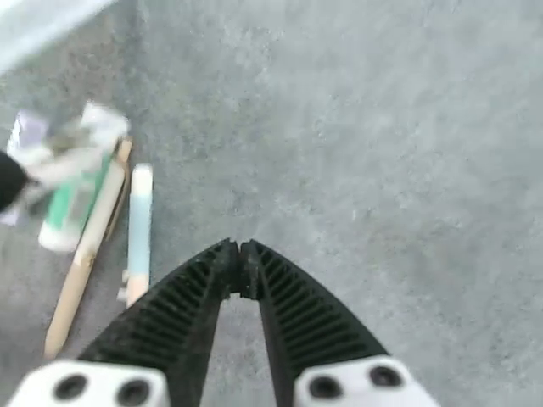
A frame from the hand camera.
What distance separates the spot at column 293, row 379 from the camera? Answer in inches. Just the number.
3.2

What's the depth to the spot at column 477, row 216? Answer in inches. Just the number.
9.2

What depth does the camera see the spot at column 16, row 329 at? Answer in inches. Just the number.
9.0

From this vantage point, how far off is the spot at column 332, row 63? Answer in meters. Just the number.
0.212

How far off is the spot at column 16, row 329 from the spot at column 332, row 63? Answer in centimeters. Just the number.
23.9

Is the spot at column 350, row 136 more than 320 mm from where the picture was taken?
Nope

